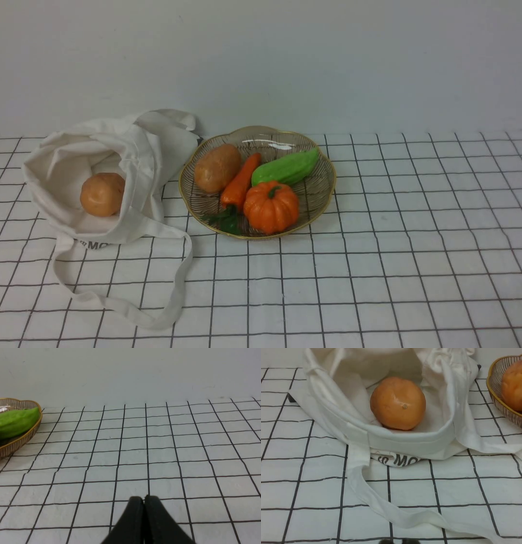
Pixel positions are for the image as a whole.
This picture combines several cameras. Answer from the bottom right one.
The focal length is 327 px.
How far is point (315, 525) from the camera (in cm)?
30.1
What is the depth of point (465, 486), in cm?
34.1
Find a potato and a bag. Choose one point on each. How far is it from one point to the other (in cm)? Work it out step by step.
Potato: pixel (398, 403), depth: about 36.4 cm
Bag: pixel (409, 437), depth: about 32.7 cm
Difference across the image: about 4.5 cm
Depth difference = 36.4 - 32.7 = 3.7 cm
Straight-line distance = sqrt(difference across the image^2 + depth difference^2) = sqrt(4.5^2 + 3.7^2) = 5.8 cm
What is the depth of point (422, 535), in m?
0.29
